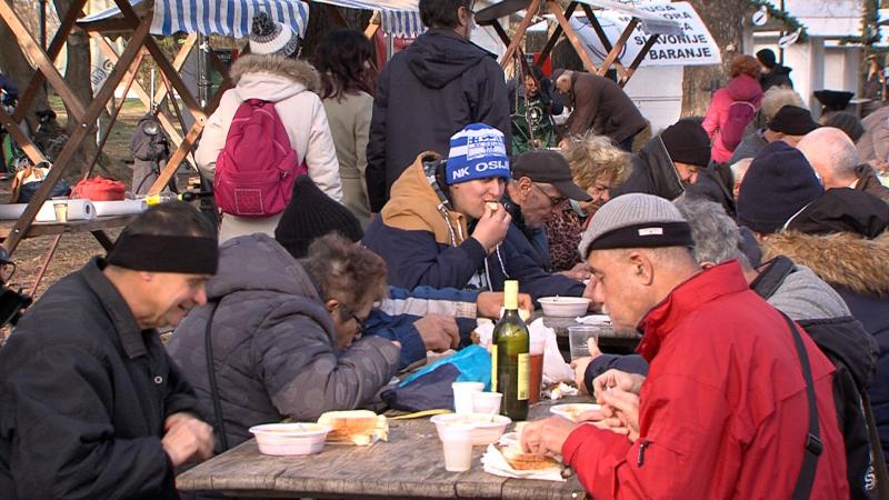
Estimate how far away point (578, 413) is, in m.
3.668
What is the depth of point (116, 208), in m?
7.578
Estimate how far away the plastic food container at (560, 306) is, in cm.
541.0
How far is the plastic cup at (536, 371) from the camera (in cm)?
384.2
